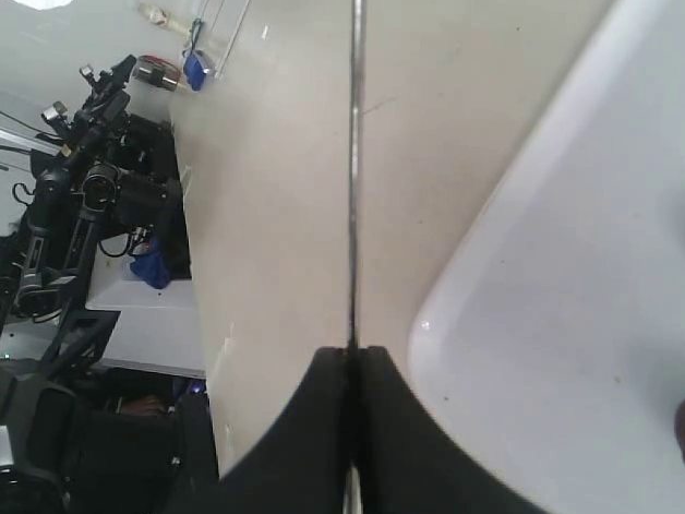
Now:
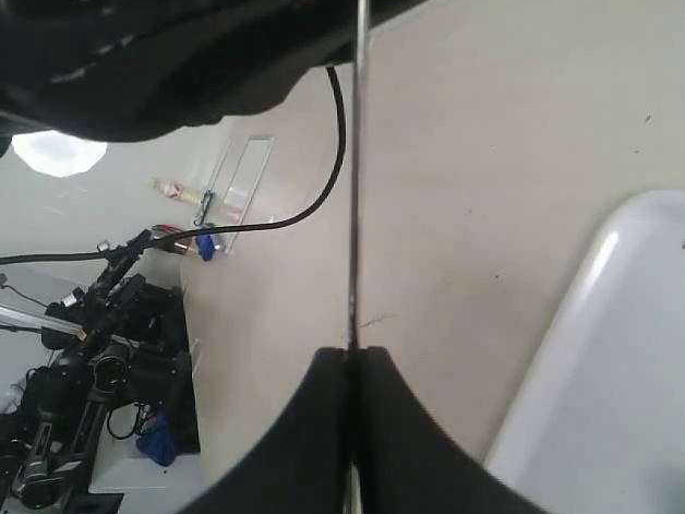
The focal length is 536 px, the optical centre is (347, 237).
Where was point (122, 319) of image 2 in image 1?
[108, 137]
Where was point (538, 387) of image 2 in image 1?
[552, 129]
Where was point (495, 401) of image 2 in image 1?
[499, 158]
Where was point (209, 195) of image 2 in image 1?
[199, 24]
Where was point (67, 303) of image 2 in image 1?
[48, 116]
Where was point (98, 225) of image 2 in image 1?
[81, 51]
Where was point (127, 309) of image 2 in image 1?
[112, 128]
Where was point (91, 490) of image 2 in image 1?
[87, 306]
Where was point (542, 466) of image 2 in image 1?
[545, 208]
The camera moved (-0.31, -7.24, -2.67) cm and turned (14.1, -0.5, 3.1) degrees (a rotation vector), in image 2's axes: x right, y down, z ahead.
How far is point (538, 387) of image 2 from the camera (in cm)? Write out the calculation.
In image 1: (552, 129)
Lens distortion: small
Without the rotation = (552, 129) rotated by (-14.1, 0.5, -3.1) degrees = (551, 251)
Shift in y = 251 - 387 = -136 px
Pixels from centre = 251 - 237 = 14 px
Depth = (focal length * move down - pixels from centre * move ahead) / shift = (536 * (-7.24) - 14 * (-2.67)) / (-136) = (-3880.64 - (-37.38)) / (-136) = -3843.26 / (-136) = 28.3 cm
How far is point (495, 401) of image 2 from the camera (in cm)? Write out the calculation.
In image 1: (499, 158)
Lens distortion: small
Without the rotation = (499, 158) rotated by (-14.1, 0.5, -3.1) degrees = (502, 282)
Shift in y = 282 - 401 = -119 px
Pixels from centre = 282 - 237 = 45 px
Depth = (focal length * move down - pixels from centre * move ahead) / shift = (536 * (-7.24) - 45 * (-2.67)) / (-119) = (-3880.64 - (-120.15)) / (-119) = -3760.49 / (-119) = 31.6 cm
